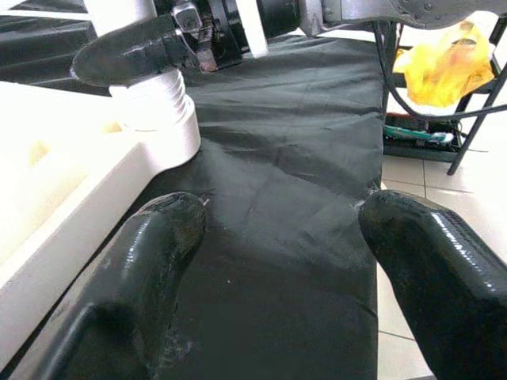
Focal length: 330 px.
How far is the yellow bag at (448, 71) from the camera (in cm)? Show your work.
Real size ≈ 18.0 cm
Edge pixels: (433, 38), (460, 98)
Apparent size = √((460 − 433)² + (98 − 38)²) = 66 px
Distance = focal length × real size ÷ apparent size = 330 × 18.0 ÷ 66 = 90.0 cm
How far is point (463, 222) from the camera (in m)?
0.07
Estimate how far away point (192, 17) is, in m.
0.18
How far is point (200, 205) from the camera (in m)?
0.10
